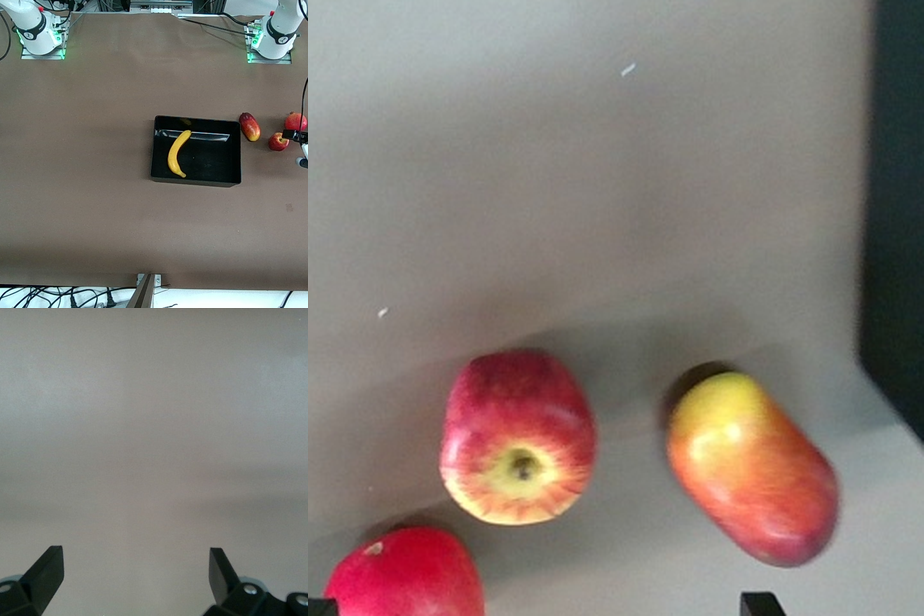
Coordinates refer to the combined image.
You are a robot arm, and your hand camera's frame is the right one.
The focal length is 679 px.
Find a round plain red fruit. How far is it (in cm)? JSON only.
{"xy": [406, 610], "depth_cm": 30.0}
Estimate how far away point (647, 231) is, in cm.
29.6
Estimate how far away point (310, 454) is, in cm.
32.0
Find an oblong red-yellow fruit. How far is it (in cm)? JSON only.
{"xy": [753, 466], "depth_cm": 30.1}
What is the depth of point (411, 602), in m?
0.302
